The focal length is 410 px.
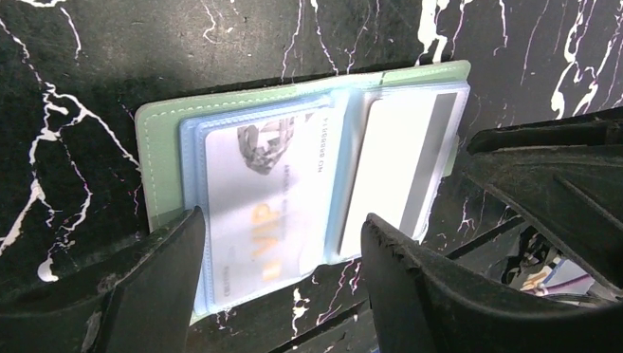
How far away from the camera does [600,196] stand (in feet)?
0.57

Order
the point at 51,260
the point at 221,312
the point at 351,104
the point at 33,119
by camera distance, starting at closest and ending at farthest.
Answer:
the point at 33,119 < the point at 51,260 < the point at 351,104 < the point at 221,312

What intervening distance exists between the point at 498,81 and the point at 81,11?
0.697ft

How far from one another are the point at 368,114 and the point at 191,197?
3.19 inches

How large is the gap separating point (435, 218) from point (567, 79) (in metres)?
0.13

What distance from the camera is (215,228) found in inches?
6.16

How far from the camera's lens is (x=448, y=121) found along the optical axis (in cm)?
20.7

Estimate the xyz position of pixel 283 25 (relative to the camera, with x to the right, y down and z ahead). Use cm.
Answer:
(-1.0, -5.2, 14.1)

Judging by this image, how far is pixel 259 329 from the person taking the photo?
22.4 centimetres

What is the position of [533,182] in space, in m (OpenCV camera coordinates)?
(0.095, 0.003, 0.182)

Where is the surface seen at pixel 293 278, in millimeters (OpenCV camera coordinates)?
(-9, 49, 198)

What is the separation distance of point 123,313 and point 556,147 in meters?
0.17

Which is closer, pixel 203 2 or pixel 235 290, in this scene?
pixel 203 2

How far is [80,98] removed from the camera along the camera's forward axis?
0.374 ft

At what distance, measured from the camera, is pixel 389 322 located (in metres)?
0.11

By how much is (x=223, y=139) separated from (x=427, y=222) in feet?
0.57

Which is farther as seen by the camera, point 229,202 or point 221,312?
point 221,312

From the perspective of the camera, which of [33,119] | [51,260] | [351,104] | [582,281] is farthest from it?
[582,281]

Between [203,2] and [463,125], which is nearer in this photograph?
[203,2]

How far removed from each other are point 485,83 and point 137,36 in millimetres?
187

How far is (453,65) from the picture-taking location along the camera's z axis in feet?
0.66

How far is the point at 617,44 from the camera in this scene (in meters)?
0.30

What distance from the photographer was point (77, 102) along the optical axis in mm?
114
